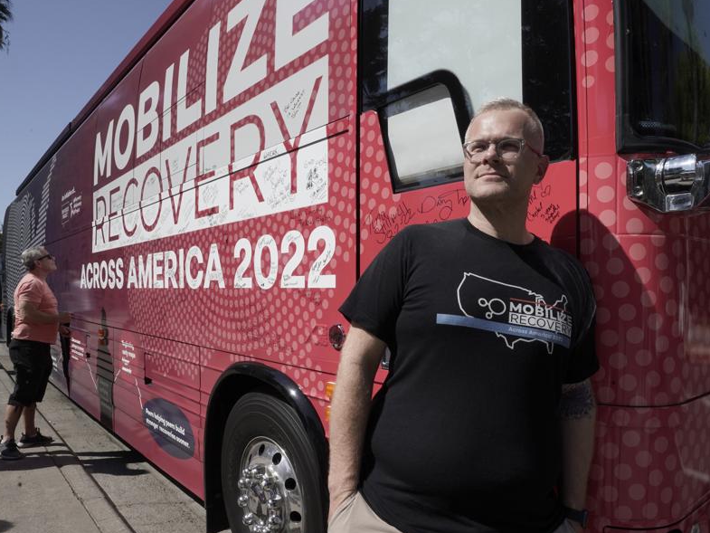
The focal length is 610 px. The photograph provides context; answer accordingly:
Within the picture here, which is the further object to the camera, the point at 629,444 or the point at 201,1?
the point at 201,1

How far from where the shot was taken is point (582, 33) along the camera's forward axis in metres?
1.60

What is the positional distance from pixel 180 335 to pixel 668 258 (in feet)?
9.20

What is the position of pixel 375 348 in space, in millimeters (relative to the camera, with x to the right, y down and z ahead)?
(55, 217, 1617)

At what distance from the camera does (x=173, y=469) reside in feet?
12.8

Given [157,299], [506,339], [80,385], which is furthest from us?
[80,385]

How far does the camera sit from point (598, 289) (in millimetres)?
1552

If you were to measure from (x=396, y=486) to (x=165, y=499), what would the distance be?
3.41m

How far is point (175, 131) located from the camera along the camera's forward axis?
374 centimetres

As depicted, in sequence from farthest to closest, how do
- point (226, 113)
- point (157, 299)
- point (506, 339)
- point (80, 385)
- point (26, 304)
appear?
point (80, 385) → point (26, 304) → point (157, 299) → point (226, 113) → point (506, 339)

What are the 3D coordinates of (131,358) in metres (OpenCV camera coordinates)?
(-1.64, 0.68, 4.53)

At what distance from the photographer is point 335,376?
2301 mm

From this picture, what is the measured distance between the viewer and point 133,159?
450 centimetres

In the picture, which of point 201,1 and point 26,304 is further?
point 26,304

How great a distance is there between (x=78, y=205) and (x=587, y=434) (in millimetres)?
5798

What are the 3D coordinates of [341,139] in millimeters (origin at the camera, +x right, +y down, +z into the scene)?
(-51, -480, 2326)

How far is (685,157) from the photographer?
1463 millimetres

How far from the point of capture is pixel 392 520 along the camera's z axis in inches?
60.0

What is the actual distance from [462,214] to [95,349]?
4.70 m

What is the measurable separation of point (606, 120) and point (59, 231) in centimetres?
688

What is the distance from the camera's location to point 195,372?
341cm

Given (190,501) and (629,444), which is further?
(190,501)

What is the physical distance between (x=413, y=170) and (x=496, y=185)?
20.7 inches
